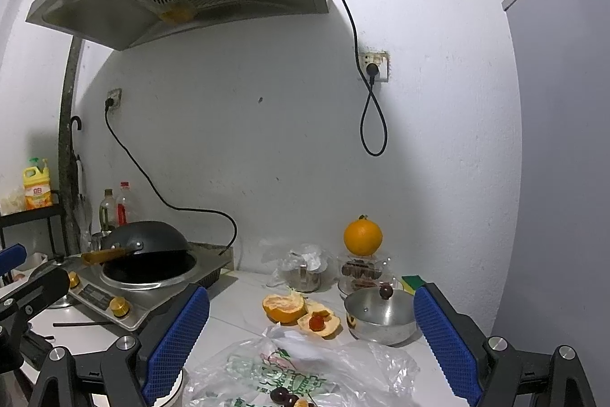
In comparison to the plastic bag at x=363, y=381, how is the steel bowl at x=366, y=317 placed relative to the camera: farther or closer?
farther
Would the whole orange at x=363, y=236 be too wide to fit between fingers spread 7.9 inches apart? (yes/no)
No.
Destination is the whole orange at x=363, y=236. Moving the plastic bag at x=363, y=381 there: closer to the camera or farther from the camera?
farther
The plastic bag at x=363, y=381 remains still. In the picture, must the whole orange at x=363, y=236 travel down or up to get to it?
down
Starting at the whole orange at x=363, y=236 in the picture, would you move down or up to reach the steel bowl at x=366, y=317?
down
